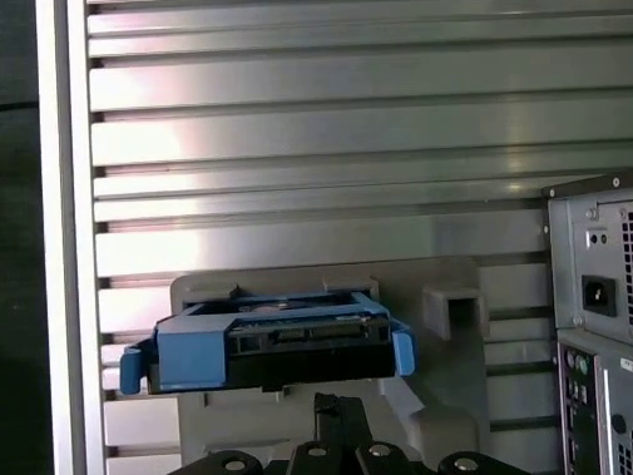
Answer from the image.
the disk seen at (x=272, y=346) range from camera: 20.1 cm.
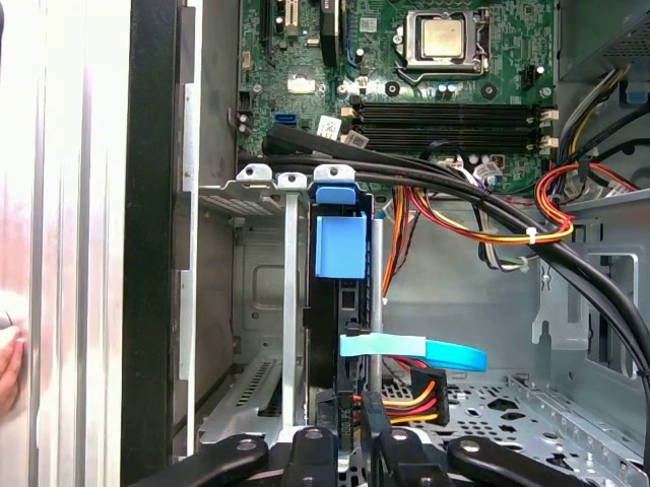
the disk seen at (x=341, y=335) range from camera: 17.5 cm.
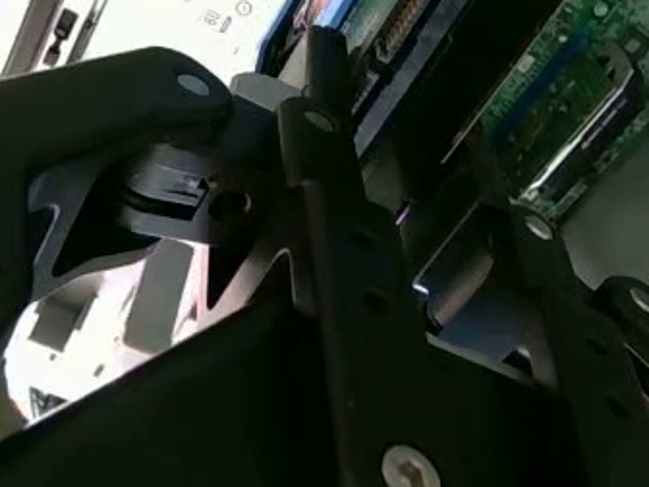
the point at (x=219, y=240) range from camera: 11.5 cm.
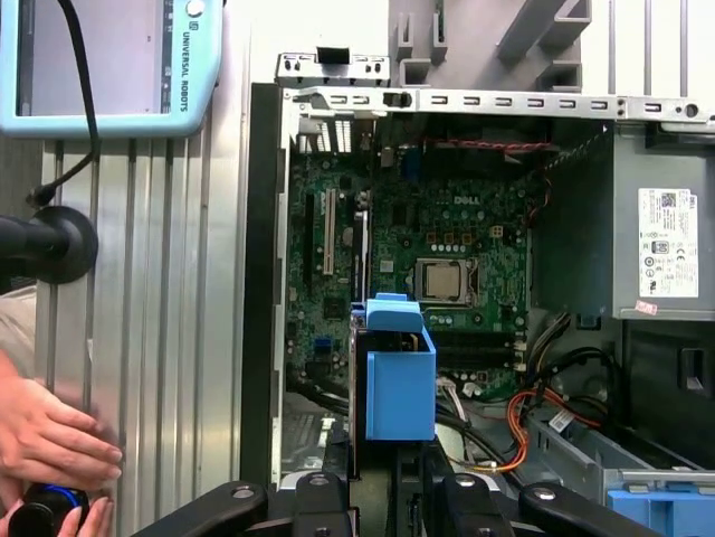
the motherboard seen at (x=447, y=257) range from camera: 45.0 cm.
